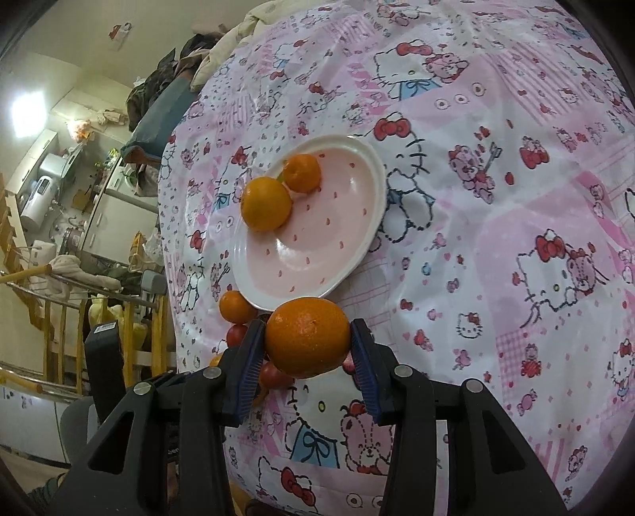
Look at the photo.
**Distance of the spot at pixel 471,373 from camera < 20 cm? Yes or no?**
Yes

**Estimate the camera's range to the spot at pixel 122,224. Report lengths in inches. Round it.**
78

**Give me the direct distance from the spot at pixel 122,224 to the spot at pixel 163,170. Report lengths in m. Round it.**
2.21

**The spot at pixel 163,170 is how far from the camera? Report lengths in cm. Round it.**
47

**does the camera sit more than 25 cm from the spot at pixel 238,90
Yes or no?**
Yes

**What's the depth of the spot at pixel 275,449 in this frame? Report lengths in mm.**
184

